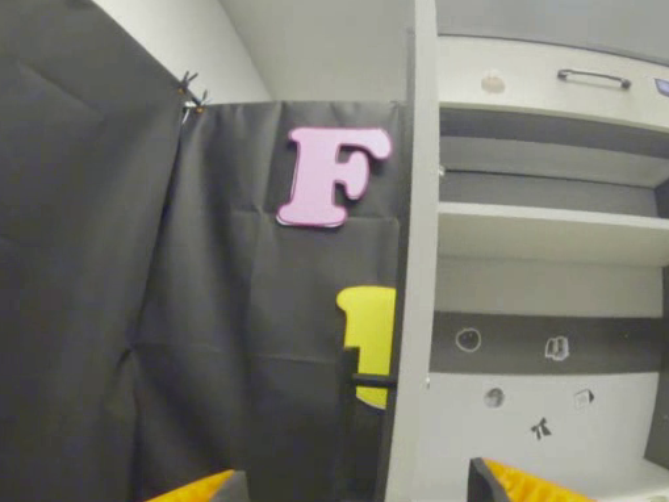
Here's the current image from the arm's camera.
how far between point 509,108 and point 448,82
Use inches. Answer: 2.6in
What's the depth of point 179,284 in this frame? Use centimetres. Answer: 91.9cm
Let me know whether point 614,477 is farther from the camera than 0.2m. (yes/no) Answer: Yes
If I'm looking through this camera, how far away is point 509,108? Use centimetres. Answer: 35.5cm
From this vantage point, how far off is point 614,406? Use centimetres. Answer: 49.4cm
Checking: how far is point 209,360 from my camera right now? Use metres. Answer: 0.871m
